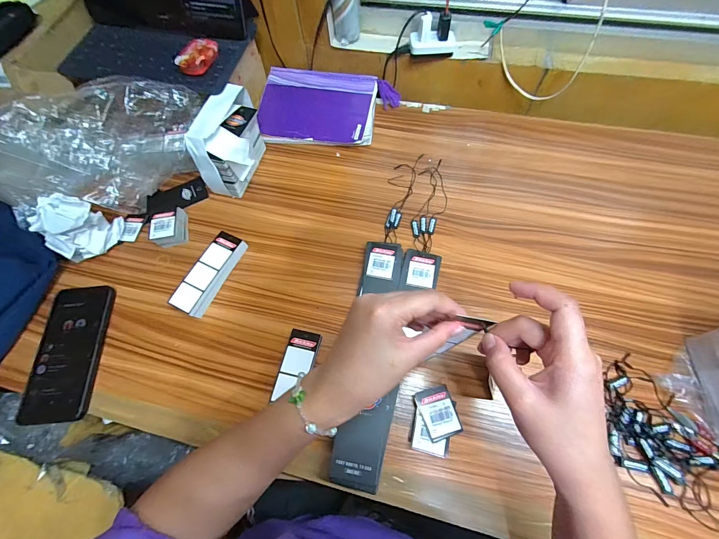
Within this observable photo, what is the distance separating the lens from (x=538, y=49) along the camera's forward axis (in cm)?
51.3

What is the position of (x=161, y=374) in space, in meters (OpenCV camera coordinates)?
(-0.252, 0.134, 0.402)

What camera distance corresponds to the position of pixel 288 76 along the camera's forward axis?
0.582 m

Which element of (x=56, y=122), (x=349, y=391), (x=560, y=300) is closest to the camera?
(x=560, y=300)

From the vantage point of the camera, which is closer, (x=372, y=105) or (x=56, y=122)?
(x=56, y=122)

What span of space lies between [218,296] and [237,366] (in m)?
0.103

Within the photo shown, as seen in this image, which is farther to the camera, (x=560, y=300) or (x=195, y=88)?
(x=195, y=88)

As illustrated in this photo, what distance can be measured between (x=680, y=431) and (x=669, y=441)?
1.7cm

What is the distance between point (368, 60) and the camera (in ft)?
1.828

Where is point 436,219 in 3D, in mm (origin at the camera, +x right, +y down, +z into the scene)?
(116, -75, 475)

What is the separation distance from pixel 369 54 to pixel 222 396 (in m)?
0.588

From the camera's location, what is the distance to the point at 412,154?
0.531 m

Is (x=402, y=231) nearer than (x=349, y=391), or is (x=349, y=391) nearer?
(x=349, y=391)

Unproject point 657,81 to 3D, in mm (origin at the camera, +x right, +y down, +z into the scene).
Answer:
(472, -298, 501)

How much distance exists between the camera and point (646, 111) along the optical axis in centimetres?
53.3

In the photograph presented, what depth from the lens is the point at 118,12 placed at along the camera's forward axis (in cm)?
50.8

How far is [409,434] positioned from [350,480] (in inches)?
3.26

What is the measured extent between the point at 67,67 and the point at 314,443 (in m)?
0.658

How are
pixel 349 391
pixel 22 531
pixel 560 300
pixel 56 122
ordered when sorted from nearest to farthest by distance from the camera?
pixel 560 300 < pixel 349 391 < pixel 22 531 < pixel 56 122

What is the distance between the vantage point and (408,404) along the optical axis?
1.235ft

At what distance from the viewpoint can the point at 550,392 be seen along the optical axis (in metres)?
0.204

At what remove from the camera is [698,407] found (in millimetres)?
356

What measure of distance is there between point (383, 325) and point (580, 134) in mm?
541
